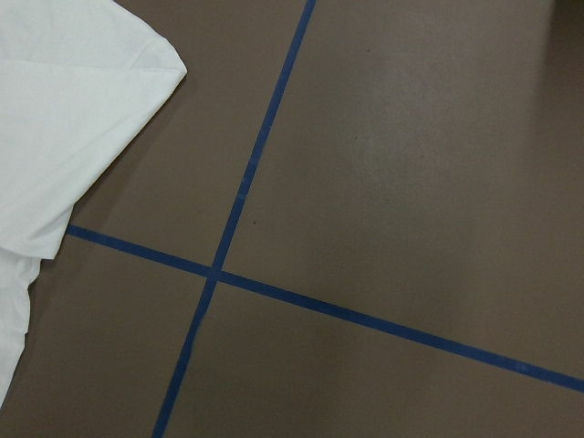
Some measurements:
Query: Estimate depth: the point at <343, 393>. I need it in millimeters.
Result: About 360 millimetres.
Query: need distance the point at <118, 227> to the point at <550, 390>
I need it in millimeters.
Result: About 411 millimetres.
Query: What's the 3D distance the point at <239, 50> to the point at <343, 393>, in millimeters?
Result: About 352 millimetres.
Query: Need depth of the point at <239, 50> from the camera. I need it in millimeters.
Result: About 446 millimetres.
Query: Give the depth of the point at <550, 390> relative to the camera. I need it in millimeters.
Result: About 353 millimetres.
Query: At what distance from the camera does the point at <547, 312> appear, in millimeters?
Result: About 368 millimetres.
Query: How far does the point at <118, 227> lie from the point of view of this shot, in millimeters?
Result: About 406 millimetres.
